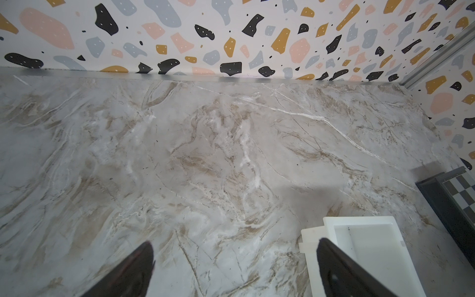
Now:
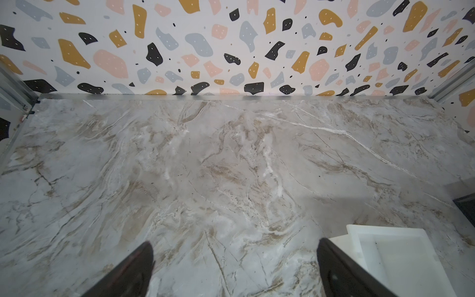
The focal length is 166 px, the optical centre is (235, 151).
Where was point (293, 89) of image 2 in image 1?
[273, 71]
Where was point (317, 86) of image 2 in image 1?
[297, 69]
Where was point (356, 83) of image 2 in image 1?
[336, 67]
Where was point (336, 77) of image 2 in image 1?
[316, 60]
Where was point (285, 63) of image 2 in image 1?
[264, 41]
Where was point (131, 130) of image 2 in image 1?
[82, 115]
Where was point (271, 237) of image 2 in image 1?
[247, 230]
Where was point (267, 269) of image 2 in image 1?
[243, 265]
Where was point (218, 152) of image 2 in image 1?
[190, 140]
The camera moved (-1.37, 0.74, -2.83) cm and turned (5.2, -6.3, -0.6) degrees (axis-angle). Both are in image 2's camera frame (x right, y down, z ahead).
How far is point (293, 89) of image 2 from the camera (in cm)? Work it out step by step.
In image 1: (273, 71)
Lens distortion: small, but non-square pixels can throw off triangulation
Depth: about 47.4 cm
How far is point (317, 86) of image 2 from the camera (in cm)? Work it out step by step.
In image 1: (297, 69)
Lens distortion: small, but non-square pixels can throw off triangulation
Depth: about 47.8 cm
